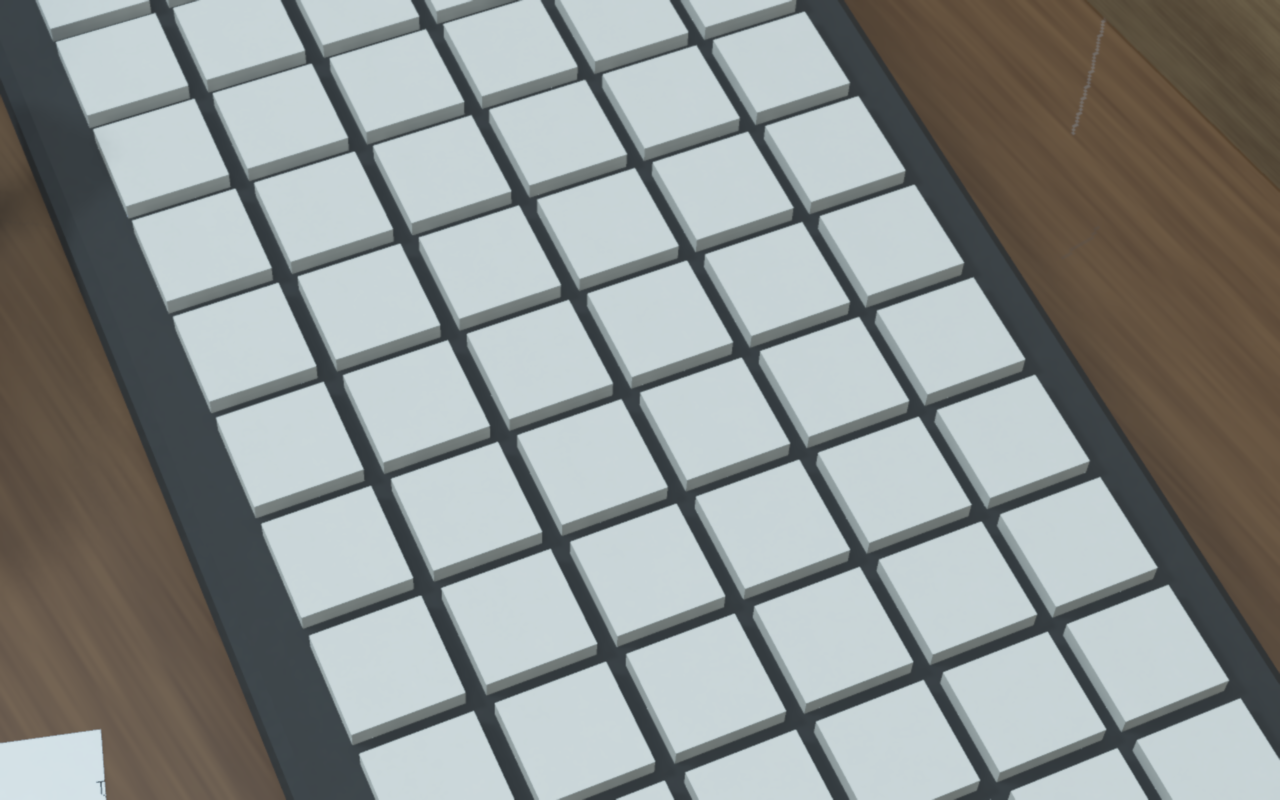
(1) Report the depth value at pixel column 537, row 39. [cm]
Solution: approximately 41.6cm
(2) Give an estimate of the distance between pixel column 435, row 668 and pixel column 1112, row 198. [cm]
Solution: approximately 14.3cm
(3) Which is nearer in depth, pixel column 1112, row 198 or pixel column 301, row 628?
Solution: pixel column 301, row 628
(4) dist pixel column 666, row 441 to pixel column 726, row 214? [cm]
Solution: approximately 4.2cm
(5) So how far away from us is pixel column 666, row 441 in this picture? [cm]
Solution: approximately 37.5cm
